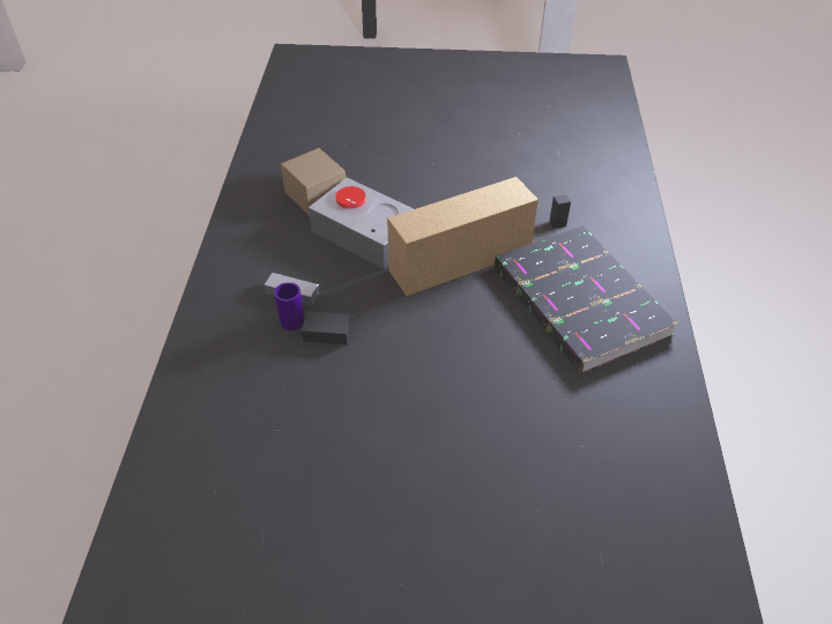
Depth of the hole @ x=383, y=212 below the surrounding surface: 0.3 cm
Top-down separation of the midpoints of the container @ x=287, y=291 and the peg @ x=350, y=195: 23.1 cm
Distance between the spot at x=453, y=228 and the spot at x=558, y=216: 22.8 cm
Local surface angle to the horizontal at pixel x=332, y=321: 0°
